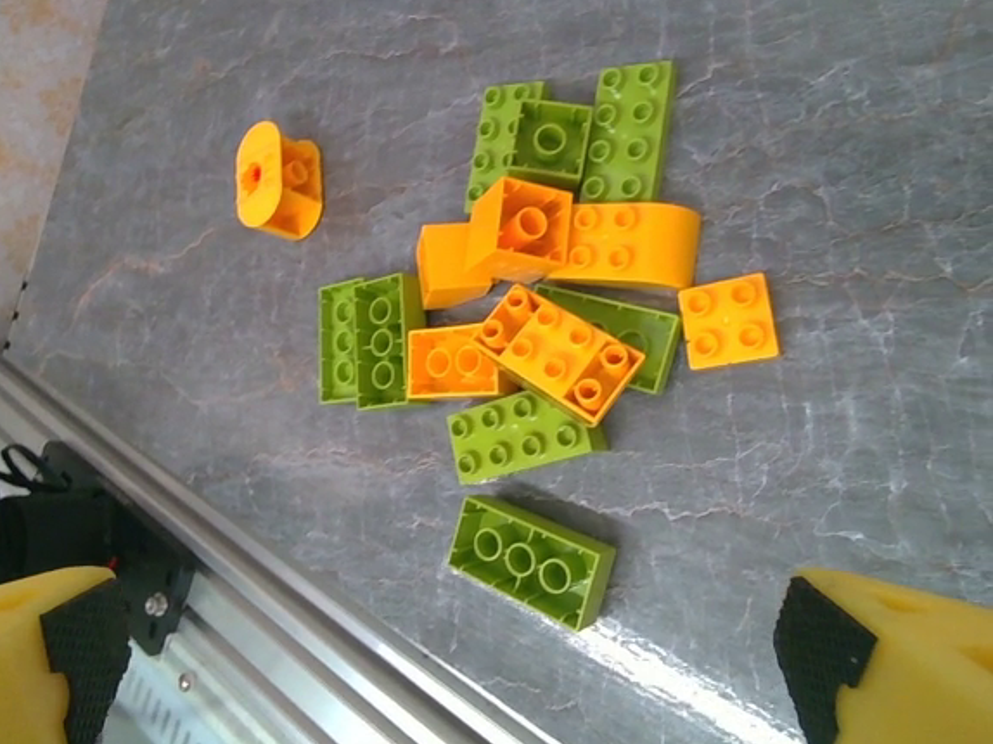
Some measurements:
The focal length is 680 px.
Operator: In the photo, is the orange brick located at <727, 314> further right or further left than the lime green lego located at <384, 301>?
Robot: right
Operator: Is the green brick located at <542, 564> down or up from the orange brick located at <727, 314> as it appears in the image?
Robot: down
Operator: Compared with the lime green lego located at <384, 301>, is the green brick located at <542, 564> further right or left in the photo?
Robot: right
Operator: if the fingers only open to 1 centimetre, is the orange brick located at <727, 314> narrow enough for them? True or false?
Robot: false
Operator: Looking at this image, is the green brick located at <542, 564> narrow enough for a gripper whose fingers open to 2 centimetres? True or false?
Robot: false
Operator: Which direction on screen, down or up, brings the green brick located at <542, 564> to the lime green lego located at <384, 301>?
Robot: up
